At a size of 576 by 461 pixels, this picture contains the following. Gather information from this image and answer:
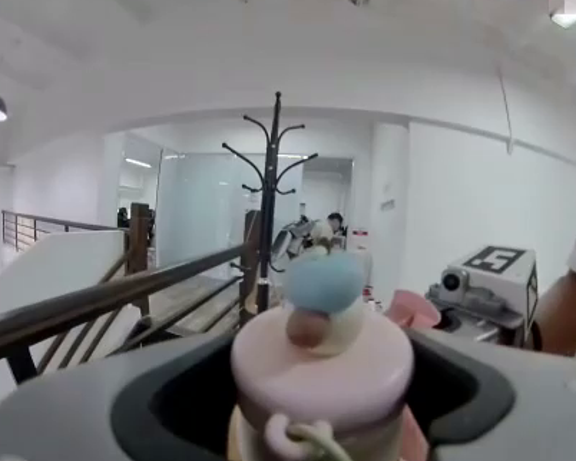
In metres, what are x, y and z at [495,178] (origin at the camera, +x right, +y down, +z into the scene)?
(1.835, -0.472, 1.395)

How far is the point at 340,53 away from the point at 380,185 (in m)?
1.614

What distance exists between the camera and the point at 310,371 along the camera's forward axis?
0.216 feet

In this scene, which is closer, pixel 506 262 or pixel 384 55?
pixel 506 262

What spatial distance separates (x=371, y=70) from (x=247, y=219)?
1707 millimetres

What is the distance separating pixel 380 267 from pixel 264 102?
2049mm

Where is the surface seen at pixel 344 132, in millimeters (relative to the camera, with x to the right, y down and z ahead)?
(949, -1701, 3431)

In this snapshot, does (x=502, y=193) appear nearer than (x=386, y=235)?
Yes

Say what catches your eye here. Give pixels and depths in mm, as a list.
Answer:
- coat stand [270, 186]: 879 mm
- drink container [323, 414]: 57 mm

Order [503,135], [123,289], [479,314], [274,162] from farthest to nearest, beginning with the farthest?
[503,135] → [274,162] → [123,289] → [479,314]

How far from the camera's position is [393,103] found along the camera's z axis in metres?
1.509

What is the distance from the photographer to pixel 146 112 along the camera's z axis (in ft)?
6.603

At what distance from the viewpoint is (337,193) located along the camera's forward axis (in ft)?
16.760

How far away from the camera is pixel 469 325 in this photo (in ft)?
0.433

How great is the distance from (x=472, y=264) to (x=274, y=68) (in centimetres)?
218.0

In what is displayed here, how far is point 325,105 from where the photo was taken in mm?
1625

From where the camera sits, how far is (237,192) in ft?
12.942

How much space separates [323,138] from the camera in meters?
3.511
